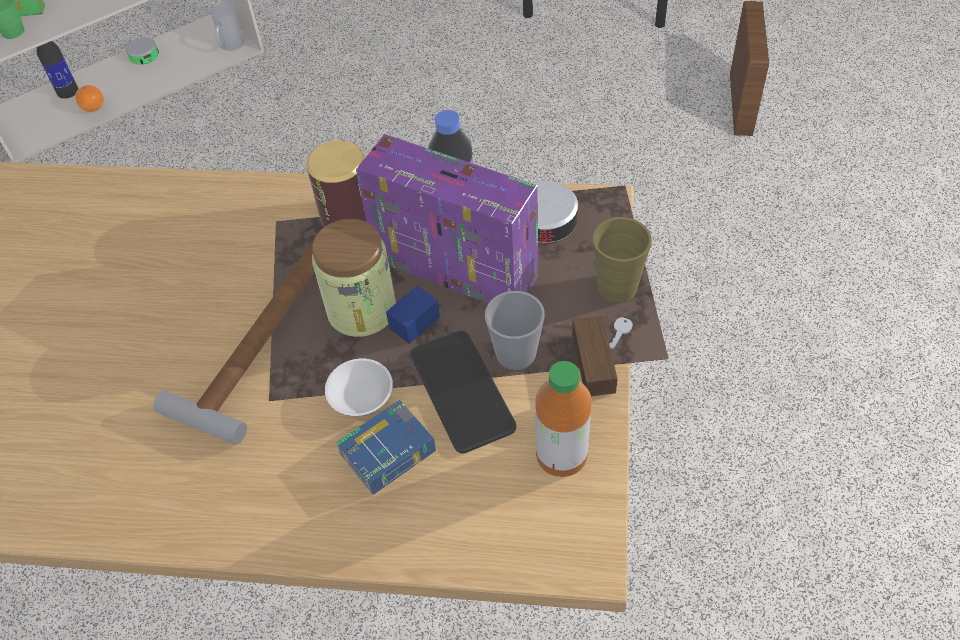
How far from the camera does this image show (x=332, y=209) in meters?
1.279

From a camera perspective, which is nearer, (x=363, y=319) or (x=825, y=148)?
(x=363, y=319)

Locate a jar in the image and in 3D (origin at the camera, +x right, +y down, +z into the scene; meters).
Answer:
(353, 276), at (-0.143, -0.049, 1.133)

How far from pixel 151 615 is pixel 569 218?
1178 millimetres

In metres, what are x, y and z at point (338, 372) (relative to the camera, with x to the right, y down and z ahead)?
(-0.166, 0.061, 1.174)

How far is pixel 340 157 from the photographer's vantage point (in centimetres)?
125.7

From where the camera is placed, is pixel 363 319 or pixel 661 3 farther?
pixel 661 3

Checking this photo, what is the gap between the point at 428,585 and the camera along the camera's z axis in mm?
1034

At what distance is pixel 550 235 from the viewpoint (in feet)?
4.215

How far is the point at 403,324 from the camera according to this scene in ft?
3.906

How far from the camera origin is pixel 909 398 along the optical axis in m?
2.092

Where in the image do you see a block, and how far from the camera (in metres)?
(413,314), 1.199 metres

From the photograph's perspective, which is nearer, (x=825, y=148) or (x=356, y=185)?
(x=356, y=185)

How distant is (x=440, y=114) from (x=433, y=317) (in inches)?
9.80

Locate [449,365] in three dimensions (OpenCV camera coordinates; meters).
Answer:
(-0.036, 0.054, 1.185)

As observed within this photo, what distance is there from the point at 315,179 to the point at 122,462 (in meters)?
0.406

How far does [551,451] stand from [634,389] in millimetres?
1107

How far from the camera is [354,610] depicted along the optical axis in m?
1.880

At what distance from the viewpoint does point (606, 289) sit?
1220 mm
